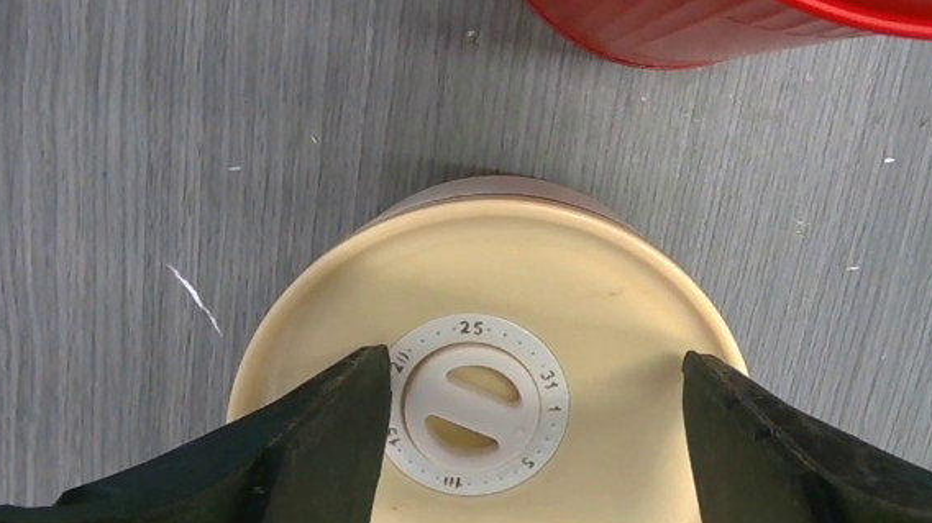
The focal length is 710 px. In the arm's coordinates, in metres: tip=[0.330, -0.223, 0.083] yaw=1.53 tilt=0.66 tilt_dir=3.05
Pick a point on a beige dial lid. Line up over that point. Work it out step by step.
Beige dial lid: at (491, 423)
Going straight down, the gripper lands at: (534, 364)
Offset right in the image ≈ -0.009 m
Offset up in the image ≈ -0.013 m
Image right, in the arm's axes = (cos(yaw), sin(yaw)) = (cos(1.53), sin(1.53)) = (0.041, 0.999)
Image up, in the arm's axes = (-sin(yaw), cos(yaw)) = (-0.999, 0.041)
Move = offset right × image right + offset up × image up = -0.009 × (0.041, 0.999) + (-0.013) × (-0.999, 0.041) = (0.013, -0.010) m
Target = tip + move = (0.330, -0.223) + (0.013, -0.010) = (0.343, -0.233) m
Length of the move = √(0.013² + (-0.010)²) = 0.016 m
Lined up to begin with (within 0.02 m)? 0.016 < 0.02, so yes
